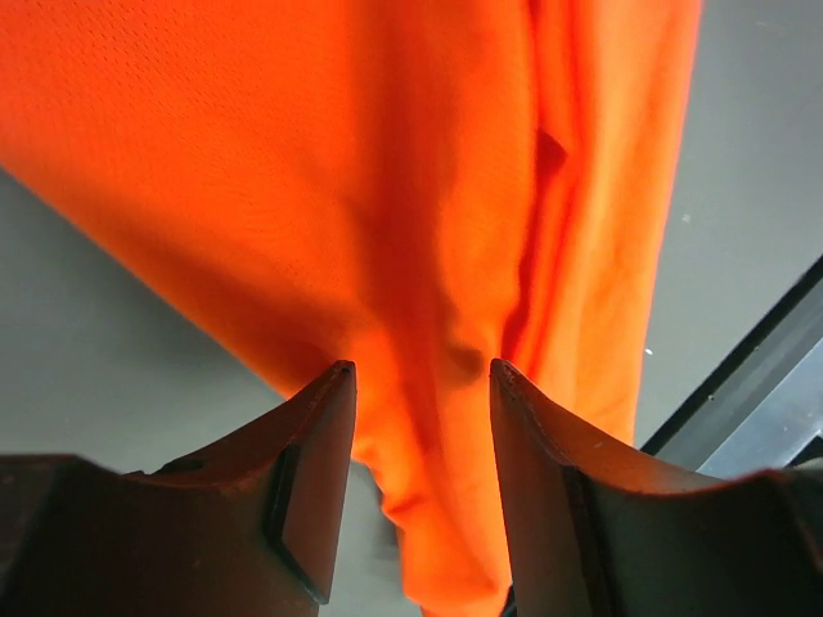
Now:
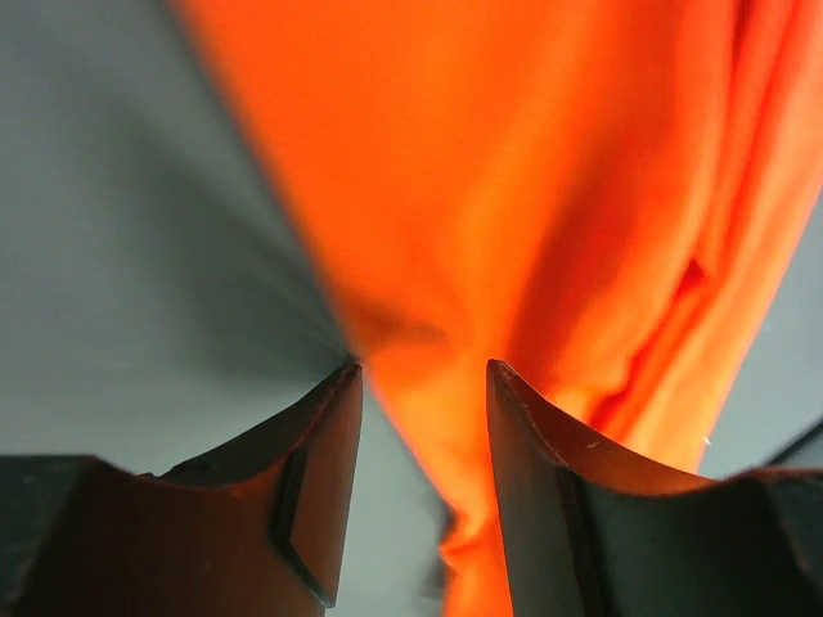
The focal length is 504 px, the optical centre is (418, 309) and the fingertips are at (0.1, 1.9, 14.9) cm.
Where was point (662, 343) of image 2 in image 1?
[546, 248]
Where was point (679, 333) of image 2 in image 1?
[560, 232]
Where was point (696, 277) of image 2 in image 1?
[555, 157]
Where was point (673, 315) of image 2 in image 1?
[544, 210]
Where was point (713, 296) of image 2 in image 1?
[584, 181]
